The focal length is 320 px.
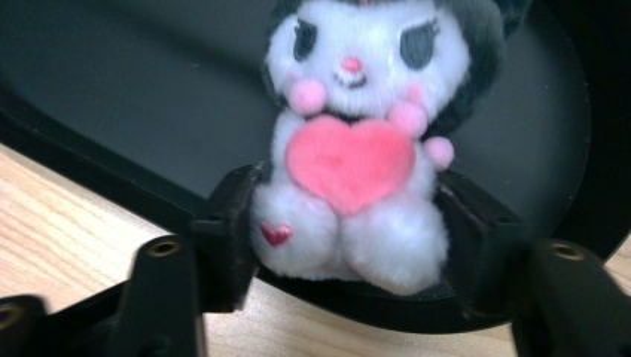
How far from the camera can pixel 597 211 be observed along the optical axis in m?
0.111

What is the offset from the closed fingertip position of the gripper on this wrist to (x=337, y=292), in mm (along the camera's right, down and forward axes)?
(0, 37, 10)

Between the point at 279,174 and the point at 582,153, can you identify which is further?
the point at 582,153

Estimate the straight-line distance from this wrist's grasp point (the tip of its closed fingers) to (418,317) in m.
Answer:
0.051

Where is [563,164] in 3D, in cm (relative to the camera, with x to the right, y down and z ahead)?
(9.8, -0.5, 12.7)

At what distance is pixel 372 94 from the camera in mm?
81

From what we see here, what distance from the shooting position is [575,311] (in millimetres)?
50

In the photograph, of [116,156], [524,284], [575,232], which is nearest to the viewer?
[524,284]

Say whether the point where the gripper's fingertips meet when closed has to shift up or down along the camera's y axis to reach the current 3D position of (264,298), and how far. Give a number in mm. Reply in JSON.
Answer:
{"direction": "down", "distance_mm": 42}

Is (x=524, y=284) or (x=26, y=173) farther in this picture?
(x=26, y=173)

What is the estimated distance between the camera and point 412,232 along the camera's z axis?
0.236ft

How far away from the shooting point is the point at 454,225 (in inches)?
3.13

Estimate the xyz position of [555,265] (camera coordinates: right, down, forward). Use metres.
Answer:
(0.045, 0.016, 0.060)

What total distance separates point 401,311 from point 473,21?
9.6 cm

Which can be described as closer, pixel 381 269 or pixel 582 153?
pixel 381 269

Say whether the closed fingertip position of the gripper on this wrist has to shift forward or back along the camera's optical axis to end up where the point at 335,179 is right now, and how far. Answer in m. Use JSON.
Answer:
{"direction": "back", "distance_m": 0.036}

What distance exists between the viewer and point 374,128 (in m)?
0.078

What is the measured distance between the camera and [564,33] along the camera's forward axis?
0.128 metres

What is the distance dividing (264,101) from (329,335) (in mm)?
98

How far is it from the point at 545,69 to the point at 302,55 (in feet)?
0.354

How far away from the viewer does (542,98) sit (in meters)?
0.129

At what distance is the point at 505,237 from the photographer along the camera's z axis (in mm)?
68

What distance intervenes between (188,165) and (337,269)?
0.274ft

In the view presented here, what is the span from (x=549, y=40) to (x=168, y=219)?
0.165 meters

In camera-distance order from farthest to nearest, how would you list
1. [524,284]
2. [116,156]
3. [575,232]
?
[116,156] → [575,232] → [524,284]

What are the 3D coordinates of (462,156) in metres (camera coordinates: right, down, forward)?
(0.059, -0.009, 0.130)
